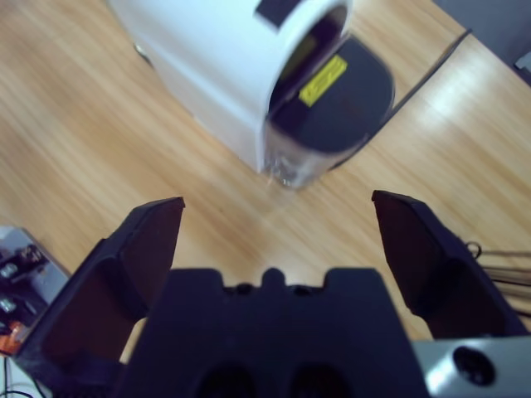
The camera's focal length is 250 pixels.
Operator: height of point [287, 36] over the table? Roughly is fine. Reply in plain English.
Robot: Its height is 22 centimeters.
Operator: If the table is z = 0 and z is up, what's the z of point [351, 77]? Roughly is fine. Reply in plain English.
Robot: Its height is 17 centimeters.
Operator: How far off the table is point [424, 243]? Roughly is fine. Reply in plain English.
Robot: It's 27 centimeters up.
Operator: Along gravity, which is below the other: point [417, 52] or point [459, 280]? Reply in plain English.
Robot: Point [417, 52] is lower.
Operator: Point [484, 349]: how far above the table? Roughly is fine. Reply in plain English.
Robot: It's 30 centimeters up.
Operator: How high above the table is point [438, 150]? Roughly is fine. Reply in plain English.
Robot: Its height is 0 centimeters.
